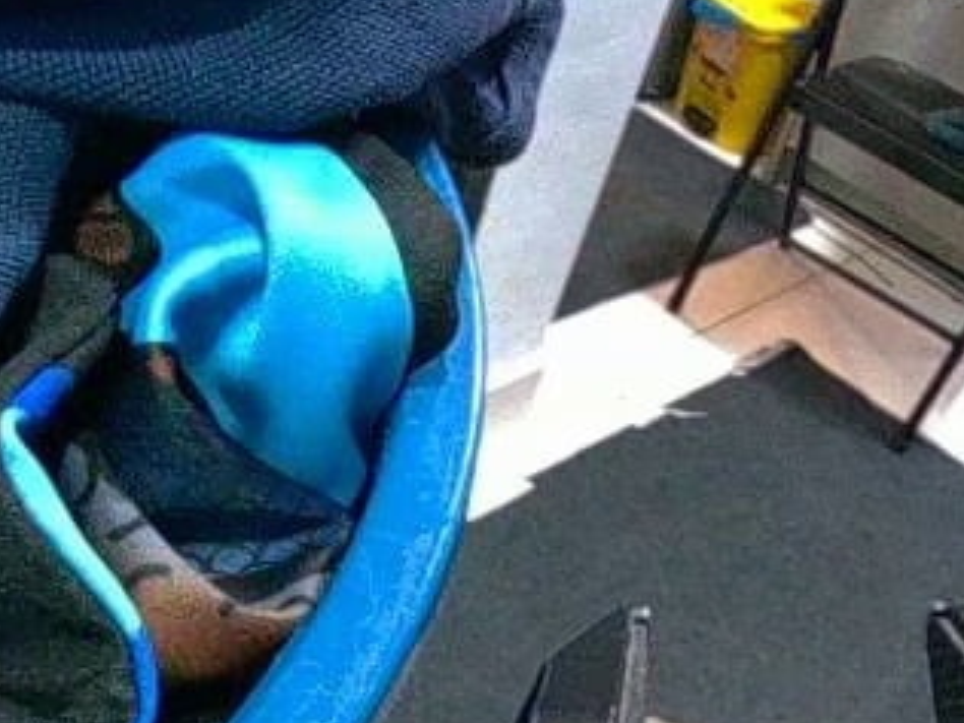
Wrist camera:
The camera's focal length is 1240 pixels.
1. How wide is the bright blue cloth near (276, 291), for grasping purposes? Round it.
5 centimetres wide.
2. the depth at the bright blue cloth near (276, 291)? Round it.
16 centimetres or so.
